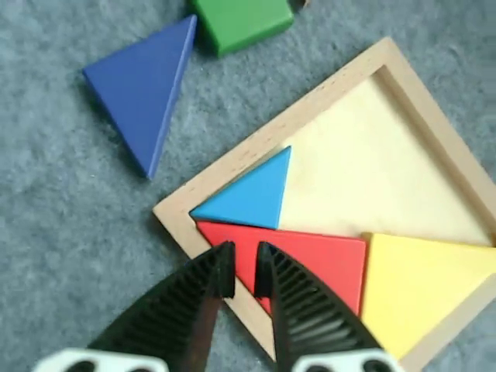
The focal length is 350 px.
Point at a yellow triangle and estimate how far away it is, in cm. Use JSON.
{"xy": [426, 280], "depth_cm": 14.7}
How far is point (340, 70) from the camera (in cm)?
14.4
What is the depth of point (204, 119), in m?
0.143
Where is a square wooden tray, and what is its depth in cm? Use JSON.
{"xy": [256, 142], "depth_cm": 13.7}
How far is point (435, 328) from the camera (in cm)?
14.8
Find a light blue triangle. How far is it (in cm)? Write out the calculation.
Position in the image: (252, 198)
Edge pixels: (239, 178), (273, 229)
Size in pixels = √((273 − 239)² + (229 − 178)²) = 61 px
True size ≈ 2.4 cm
Depth = focal length × true size ÷ size in pixels = 350 × 2.4 ÷ 61 = 13.8 cm
